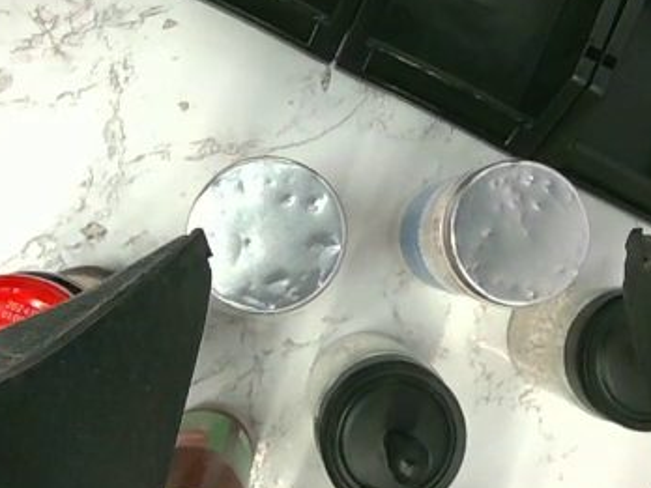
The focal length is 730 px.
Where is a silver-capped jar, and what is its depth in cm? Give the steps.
Pixel: (268, 214)
Endpoints: (247, 161), (296, 307)
Size in the image = sqrt((296 - 247)**2 + (307 - 161)**2) = 154 px
Real size ~ 5.5 cm
Depth = focal length * real size / size in the image = 730 * 5.5 / 154 = 26.1 cm
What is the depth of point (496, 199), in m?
0.280
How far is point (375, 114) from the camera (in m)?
0.429
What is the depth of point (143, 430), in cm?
11.5
